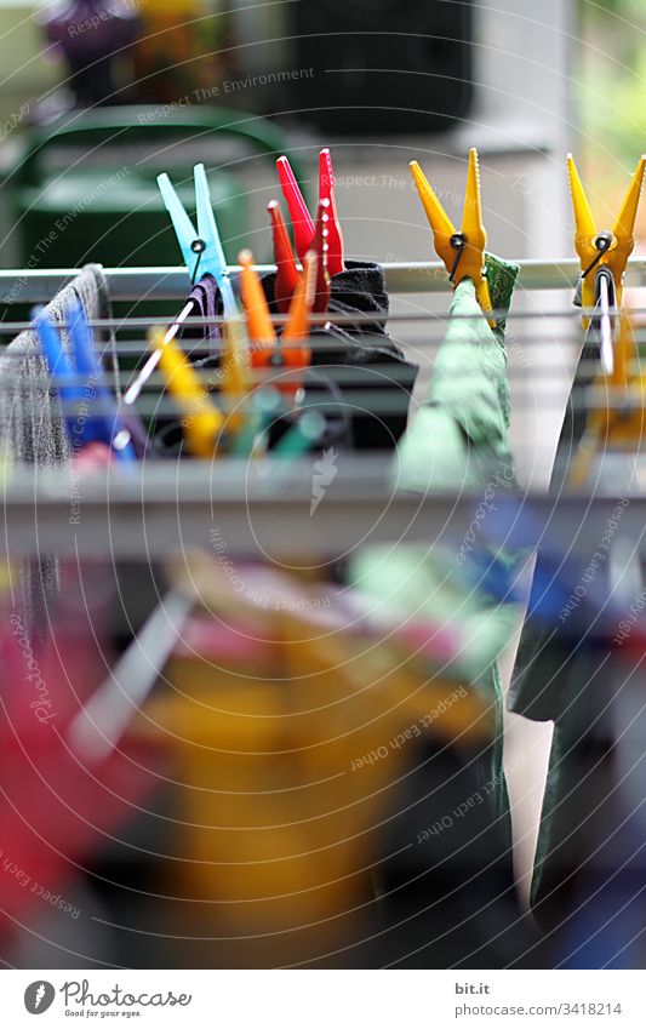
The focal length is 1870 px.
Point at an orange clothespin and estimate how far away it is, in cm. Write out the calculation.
Position in the image: (457, 241)
Edges: (416, 161), (486, 314)
Span in pixels = √((486 - 416)² + (314 - 161)²) = 168 px
Actual span ≈ 7.3 cm
Distance from the camera = focal length · actual span / span in pixels = 1870 · 7.3 / 168 = 81.3 cm
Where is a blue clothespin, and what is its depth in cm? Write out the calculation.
Position in the image: (83, 386)
Edges: (41, 308), (120, 461)
Span in pixels = √((120 - 41)² + (461 - 308)²) = 172 px
Actual span ≈ 7.1 cm
Distance from the camera = focal length · actual span / span in pixels = 1870 · 7.1 / 172 = 77.2 cm
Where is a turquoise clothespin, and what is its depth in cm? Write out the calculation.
Position in the image: (200, 240)
Edges: (164, 172), (229, 318)
Span in pixels = √((229 - 164)² + (318 - 172)²) = 160 px
Actual span ≈ 7.1 cm
Distance from the camera = focal length · actual span / span in pixels = 1870 · 7.1 / 160 = 83.0 cm
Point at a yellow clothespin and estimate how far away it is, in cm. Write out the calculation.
Position in the image: (616, 409)
Edges: (581, 487), (627, 313)
Span in pixels = √((627 - 581)² + (487 - 313)²) = 180 px
Actual span ≈ 7.0 cm
Distance from the camera = focal length · actual span / span in pixels = 1870 · 7.0 / 180 = 72.7 cm
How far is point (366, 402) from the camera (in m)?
0.788
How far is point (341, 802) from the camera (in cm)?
73.5
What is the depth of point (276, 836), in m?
0.730
